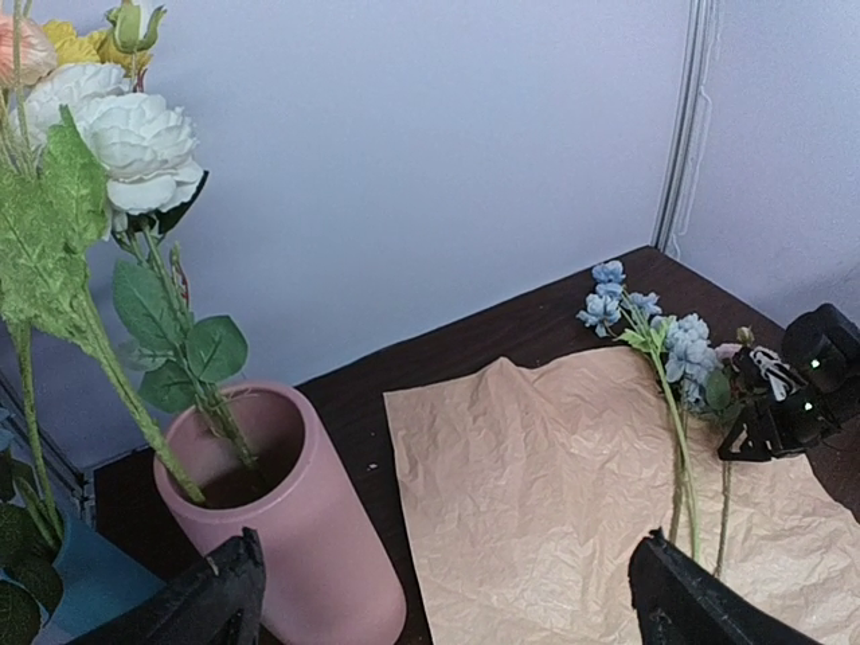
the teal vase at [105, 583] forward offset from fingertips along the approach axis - 5.9 centimetres
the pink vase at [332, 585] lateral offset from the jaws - left 6.4 centimetres
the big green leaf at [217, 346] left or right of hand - left
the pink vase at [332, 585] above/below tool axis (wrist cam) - down 13.5 centimetres
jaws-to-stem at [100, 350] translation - left 14.4 centimetres, up 1.8 centimetres, forward 6.9 centimetres
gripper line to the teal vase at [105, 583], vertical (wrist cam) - down 15.8 centimetres
